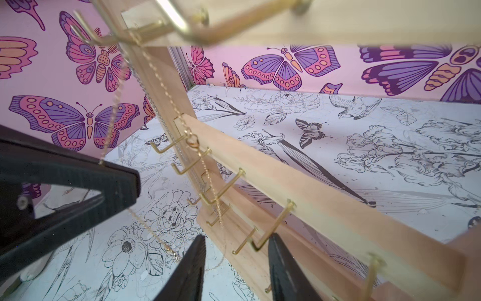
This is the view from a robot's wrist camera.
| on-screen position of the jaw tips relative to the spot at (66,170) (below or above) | below |
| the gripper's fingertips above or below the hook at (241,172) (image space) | below |
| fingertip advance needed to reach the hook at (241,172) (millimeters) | 46 |
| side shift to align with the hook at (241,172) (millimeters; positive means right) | +3 |
